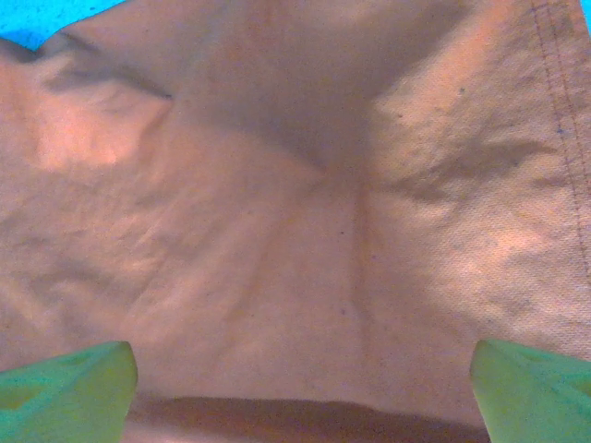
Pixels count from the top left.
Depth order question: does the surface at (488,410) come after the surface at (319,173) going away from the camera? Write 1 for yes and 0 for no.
0

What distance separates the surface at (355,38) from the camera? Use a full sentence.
Measured from the camera, the surface at (355,38) is 208 mm away.

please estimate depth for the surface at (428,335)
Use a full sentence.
Relative to the camera, the surface at (428,335) sits at a depth of 188 mm.

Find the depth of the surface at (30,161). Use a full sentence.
Seen from the camera, the surface at (30,161) lies at a depth of 260 mm.

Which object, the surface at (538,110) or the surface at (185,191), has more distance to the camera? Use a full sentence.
Depth comparison of the surface at (538,110) and the surface at (185,191): the farther is the surface at (185,191).

